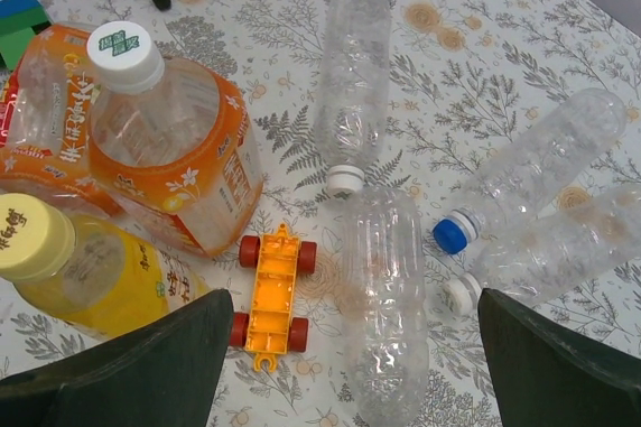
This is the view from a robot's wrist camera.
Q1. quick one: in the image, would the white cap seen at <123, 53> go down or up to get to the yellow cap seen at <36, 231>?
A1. down

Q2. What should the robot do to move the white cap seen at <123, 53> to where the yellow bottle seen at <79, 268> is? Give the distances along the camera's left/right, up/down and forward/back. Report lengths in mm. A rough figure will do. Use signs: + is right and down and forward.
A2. [-4, +98, -26]

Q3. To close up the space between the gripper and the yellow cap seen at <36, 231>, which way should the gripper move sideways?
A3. left

